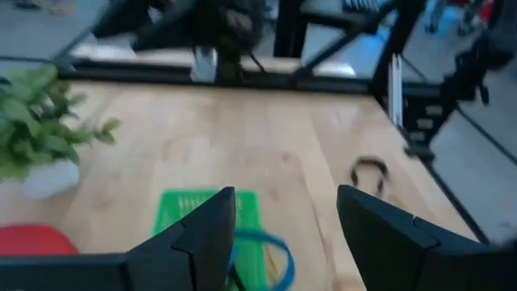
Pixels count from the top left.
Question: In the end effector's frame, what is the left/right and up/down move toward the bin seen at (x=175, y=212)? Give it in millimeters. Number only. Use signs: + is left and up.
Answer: 114, -126

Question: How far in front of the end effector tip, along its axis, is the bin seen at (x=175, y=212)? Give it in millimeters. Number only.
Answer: 175

